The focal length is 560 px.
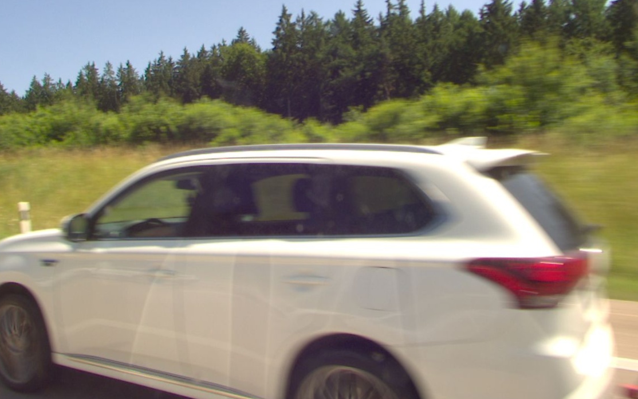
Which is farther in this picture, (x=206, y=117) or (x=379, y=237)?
(x=206, y=117)

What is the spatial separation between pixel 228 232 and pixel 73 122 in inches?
1195

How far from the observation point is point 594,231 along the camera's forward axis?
7.95 feet

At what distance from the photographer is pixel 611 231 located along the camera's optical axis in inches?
90.0

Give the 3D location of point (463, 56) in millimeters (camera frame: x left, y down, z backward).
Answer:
(-19707, -18920, -78265)

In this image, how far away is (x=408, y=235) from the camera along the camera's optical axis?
2.95 m

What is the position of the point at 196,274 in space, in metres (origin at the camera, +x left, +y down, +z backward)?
(0.69, 0.40, -3.13)

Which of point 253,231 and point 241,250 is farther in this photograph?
point 253,231

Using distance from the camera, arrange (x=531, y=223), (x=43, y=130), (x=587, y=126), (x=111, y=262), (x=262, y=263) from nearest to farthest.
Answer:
(x=531, y=223), (x=262, y=263), (x=111, y=262), (x=587, y=126), (x=43, y=130)

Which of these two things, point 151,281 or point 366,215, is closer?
point 366,215

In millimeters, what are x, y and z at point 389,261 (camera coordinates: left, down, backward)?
(-315, 269, -2601)

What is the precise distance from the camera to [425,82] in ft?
251

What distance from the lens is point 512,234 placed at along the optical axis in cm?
241

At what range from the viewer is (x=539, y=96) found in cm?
2078

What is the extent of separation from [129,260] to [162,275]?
360mm

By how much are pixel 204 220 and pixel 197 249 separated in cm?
16

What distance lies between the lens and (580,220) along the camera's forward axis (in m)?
2.57

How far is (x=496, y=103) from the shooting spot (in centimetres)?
2008

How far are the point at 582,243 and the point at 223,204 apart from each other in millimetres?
1816

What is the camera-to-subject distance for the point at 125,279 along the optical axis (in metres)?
3.38

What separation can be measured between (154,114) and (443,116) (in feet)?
46.1

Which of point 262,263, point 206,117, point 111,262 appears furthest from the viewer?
point 206,117

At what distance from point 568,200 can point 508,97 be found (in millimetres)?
18959
